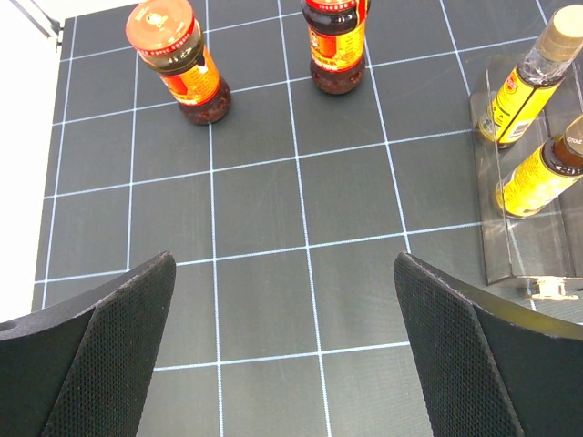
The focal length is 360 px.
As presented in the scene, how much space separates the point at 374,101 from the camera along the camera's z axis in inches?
16.75

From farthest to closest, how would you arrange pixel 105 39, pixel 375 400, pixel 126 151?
pixel 105 39 > pixel 126 151 > pixel 375 400

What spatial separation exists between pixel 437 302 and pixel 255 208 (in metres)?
0.311

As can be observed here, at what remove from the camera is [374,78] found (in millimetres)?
434

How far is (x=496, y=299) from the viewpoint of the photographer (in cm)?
9.8

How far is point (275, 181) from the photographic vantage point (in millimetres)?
412

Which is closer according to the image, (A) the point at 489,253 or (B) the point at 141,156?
(A) the point at 489,253

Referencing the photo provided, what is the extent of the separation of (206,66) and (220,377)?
0.320 metres

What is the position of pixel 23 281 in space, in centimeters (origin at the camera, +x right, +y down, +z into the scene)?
(-32.0, 7.3, 42.1)

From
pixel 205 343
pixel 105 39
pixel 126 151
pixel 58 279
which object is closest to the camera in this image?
pixel 205 343

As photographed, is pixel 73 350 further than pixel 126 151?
No

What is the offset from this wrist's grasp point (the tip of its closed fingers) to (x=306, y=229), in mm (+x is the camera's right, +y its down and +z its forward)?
(19, -8, 241)

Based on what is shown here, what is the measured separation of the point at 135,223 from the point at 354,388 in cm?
30.2

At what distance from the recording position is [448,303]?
10.3cm

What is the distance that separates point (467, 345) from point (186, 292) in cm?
34.0

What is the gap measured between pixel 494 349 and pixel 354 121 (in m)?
0.372

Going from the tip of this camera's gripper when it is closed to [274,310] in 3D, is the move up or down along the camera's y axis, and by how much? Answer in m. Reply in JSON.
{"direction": "down", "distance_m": 0.075}

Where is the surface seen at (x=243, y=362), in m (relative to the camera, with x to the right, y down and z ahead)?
(-0.049, 0.143, 0.359)

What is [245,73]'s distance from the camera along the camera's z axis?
463 mm

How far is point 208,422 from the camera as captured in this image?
0.347m

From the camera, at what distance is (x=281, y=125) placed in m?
0.433

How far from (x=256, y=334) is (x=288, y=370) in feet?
0.156

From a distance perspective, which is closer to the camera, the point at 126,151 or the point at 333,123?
the point at 333,123

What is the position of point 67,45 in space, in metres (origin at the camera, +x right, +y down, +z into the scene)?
(-0.333, -0.260, 0.524)

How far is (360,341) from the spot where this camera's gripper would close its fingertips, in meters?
0.235

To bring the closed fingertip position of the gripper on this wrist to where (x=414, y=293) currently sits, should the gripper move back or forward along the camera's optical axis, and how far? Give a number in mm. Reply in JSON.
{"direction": "back", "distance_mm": 20}

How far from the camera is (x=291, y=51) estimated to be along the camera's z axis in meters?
0.464
